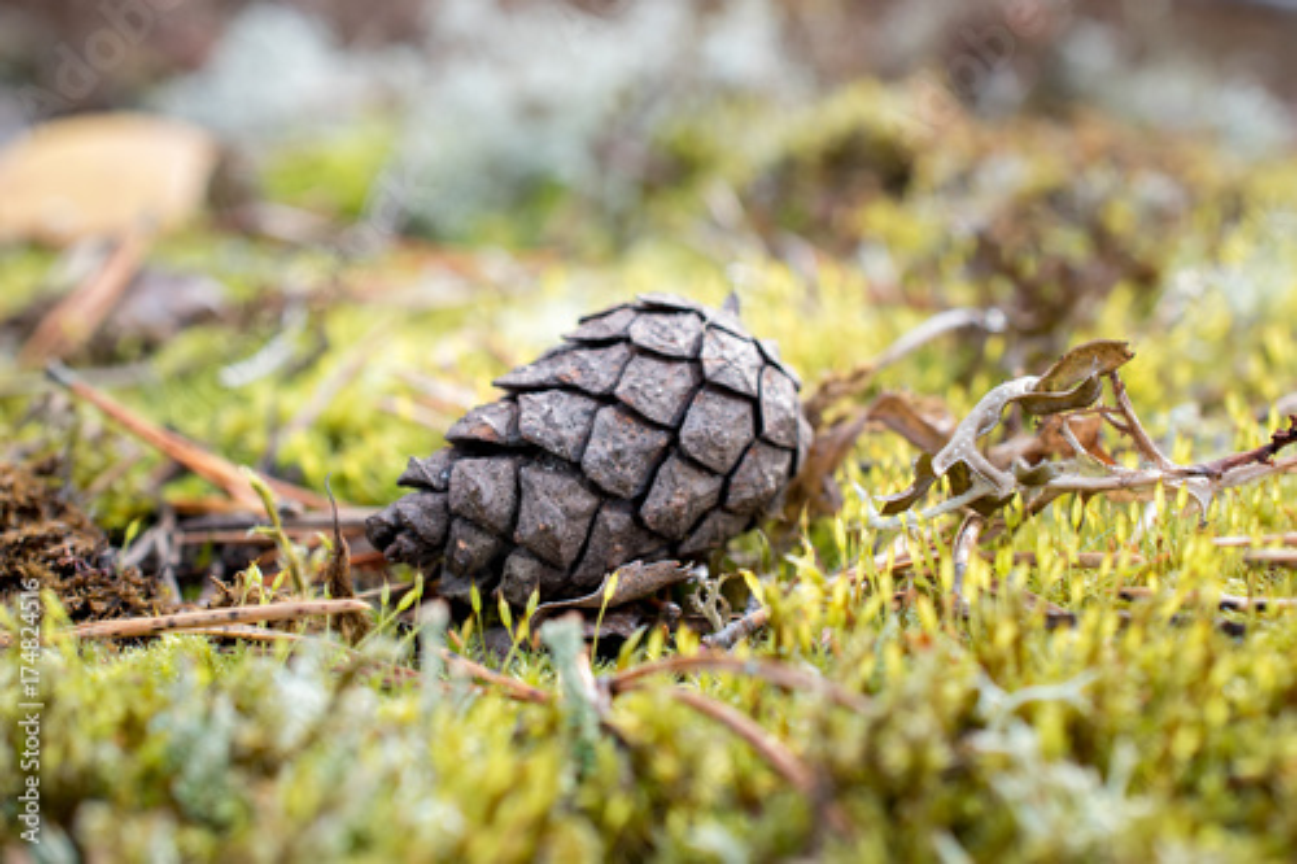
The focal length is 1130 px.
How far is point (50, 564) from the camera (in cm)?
10.8
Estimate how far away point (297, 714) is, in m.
0.078
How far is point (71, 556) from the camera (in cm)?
10.9
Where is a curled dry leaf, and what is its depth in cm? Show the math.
Pixel: (623, 587)
Edge pixels: (535, 618), (688, 566)
Size in pixels = sqrt((688 - 535)^2 + (618 - 566)^2) = 162 px
Physical size: about 1.4 cm
Depth = focal length * physical size / size in pixels = 1130 * 1.4 / 162 = 9.8 cm
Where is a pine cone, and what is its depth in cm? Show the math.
Pixel: (603, 457)
Edge pixels: (385, 551), (795, 374)
Size in pixels = sqrt((795 - 385)^2 + (551 - 374)^2) = 447 px
Physical size: about 4.2 cm
Depth = focal length * physical size / size in pixels = 1130 * 4.2 / 447 = 10.6 cm
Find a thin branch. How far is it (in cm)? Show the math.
Pixel: (216, 618)
Edge pixels: (68, 631), (367, 603)
Size in pixels = sqrt((367 - 68)^2 + (631 - 603)^2) = 300 px
Physical size: about 2.6 cm
Depth = focal length * physical size / size in pixels = 1130 * 2.6 / 300 = 9.8 cm
